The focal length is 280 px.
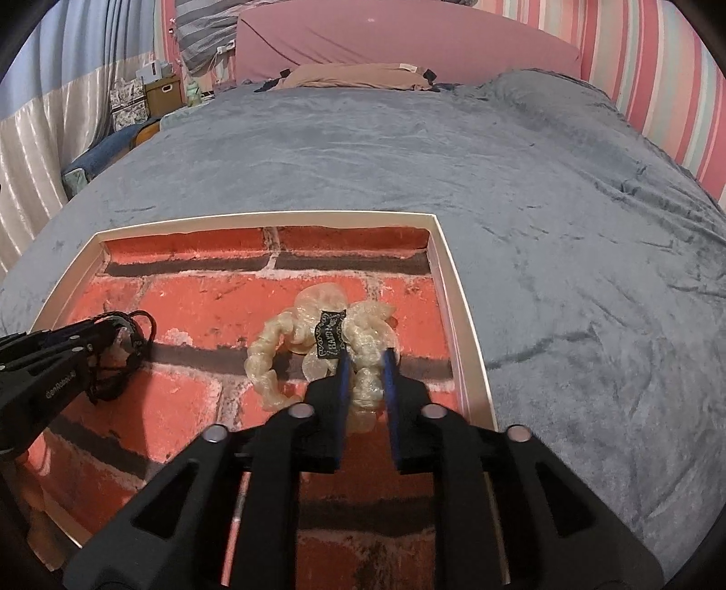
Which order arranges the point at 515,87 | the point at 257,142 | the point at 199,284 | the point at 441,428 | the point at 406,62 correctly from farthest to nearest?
the point at 406,62, the point at 515,87, the point at 257,142, the point at 199,284, the point at 441,428

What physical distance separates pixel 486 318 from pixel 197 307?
196mm

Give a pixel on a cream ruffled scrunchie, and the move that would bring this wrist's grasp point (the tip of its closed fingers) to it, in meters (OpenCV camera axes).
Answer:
(318, 350), offset (-0.023, -0.007, 0.003)

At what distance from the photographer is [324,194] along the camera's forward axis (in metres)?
0.272

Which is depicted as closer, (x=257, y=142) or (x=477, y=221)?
(x=477, y=221)

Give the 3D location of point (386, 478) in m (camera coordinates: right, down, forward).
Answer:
(0.011, 0.086, 0.106)

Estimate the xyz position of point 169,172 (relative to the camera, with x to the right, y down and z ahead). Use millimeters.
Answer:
(-316, -189, 348)

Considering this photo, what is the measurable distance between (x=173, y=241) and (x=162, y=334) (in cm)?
9.1

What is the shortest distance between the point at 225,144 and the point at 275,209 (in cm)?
29.3

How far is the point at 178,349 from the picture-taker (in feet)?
0.482

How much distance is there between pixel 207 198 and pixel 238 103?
2.419 feet

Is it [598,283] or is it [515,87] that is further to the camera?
[515,87]

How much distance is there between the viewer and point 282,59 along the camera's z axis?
1092 mm

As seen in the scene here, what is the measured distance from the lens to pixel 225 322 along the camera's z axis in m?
0.164

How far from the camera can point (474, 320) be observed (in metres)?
0.170

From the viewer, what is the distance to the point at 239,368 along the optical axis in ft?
0.466

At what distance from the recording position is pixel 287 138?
412 millimetres

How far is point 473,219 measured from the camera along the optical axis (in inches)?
9.83
